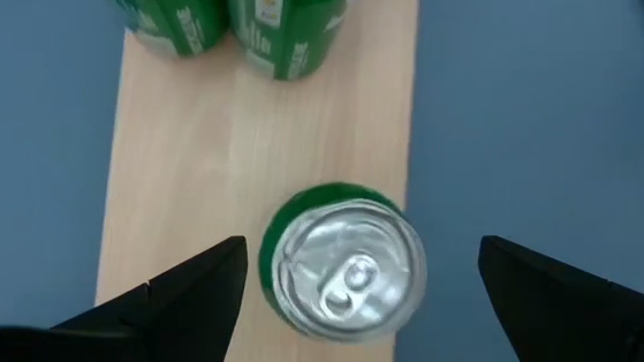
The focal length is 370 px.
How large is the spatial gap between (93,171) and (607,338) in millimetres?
306

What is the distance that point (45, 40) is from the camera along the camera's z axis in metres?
0.275

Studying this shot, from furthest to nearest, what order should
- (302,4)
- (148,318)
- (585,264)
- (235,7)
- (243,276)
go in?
1. (585,264)
2. (235,7)
3. (302,4)
4. (243,276)
5. (148,318)

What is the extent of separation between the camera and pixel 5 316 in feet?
0.842

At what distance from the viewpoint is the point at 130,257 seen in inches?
9.35

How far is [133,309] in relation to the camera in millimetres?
64

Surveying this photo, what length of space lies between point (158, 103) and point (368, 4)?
16.5cm

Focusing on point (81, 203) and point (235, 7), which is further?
point (81, 203)

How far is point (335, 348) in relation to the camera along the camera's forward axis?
25.7 cm

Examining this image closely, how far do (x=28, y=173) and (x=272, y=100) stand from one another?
0.596 feet

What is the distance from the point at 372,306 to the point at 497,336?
27.0 cm

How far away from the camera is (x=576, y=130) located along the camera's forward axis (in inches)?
14.02

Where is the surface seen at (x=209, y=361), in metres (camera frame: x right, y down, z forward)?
(-0.025, 0.040, 0.081)

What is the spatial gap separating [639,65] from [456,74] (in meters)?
0.206

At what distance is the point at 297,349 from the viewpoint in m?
0.253

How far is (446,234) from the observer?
1.072 ft

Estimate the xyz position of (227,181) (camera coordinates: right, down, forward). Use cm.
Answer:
(-6.3, 0.0, 25.1)

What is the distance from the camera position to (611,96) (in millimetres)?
365

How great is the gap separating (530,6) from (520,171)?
0.161 meters

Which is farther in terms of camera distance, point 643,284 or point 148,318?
point 643,284

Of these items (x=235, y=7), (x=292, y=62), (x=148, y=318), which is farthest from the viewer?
(x=292, y=62)

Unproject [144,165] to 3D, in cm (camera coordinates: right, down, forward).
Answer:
(-11.4, -1.0, 24.2)
